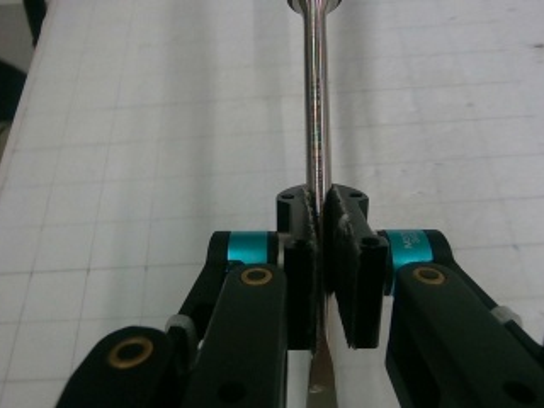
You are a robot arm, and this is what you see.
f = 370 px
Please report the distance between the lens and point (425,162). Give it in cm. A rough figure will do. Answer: About 16cm
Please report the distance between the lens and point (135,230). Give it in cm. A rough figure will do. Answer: About 15cm
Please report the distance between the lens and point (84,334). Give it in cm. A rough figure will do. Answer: About 14cm
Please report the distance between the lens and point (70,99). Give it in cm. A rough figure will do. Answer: About 18cm
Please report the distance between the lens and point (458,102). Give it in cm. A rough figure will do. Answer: About 17cm
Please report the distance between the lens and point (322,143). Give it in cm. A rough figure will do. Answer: About 11cm
